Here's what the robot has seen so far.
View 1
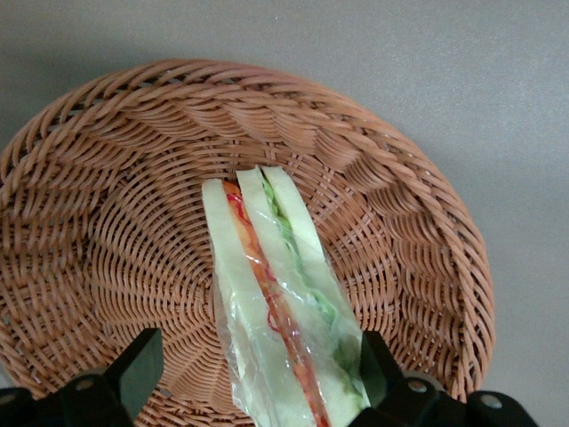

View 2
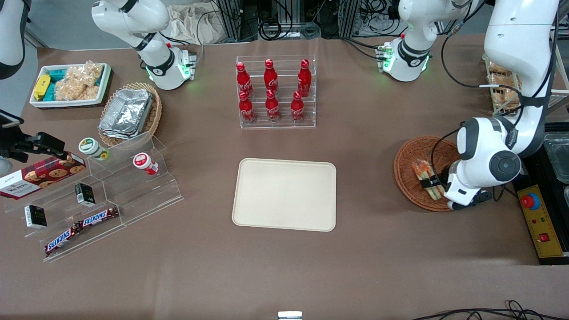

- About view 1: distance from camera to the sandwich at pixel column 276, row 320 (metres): 0.143
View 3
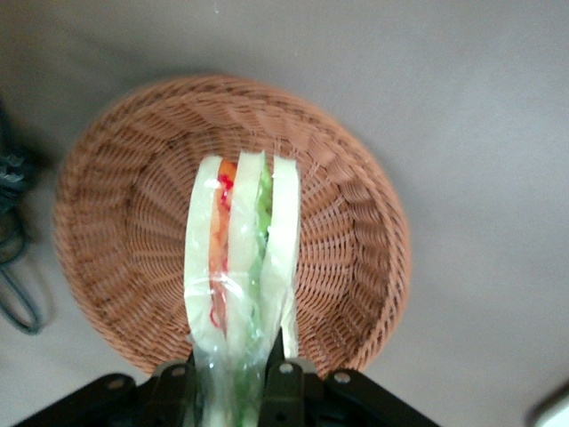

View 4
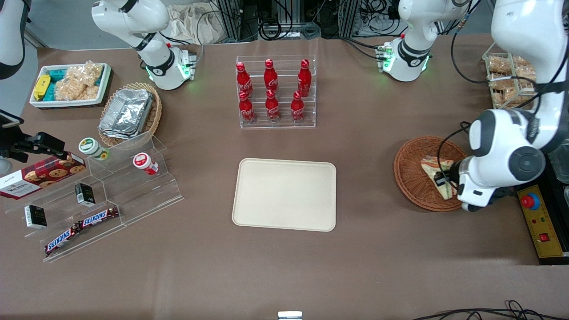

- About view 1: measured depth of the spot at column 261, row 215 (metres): 0.167
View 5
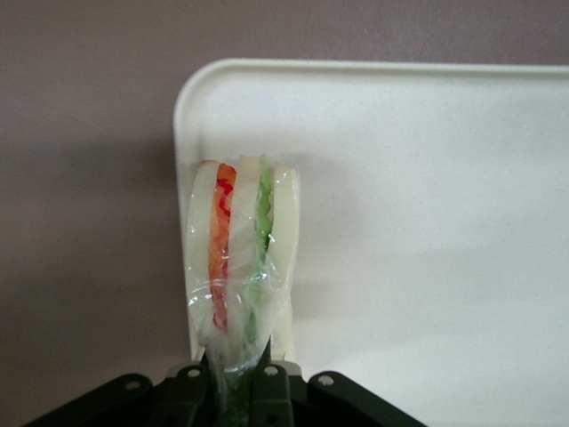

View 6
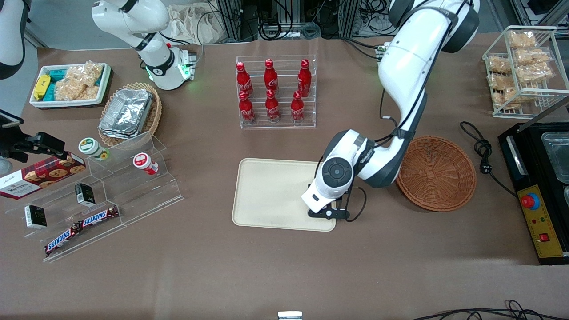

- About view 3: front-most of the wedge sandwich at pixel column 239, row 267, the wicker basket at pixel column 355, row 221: wedge sandwich
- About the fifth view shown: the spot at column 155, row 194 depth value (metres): 0.209
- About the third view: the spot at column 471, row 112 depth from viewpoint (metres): 0.259
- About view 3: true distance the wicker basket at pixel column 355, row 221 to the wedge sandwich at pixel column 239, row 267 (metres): 0.179
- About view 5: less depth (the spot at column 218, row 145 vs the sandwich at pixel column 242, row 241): sandwich at pixel column 242, row 241
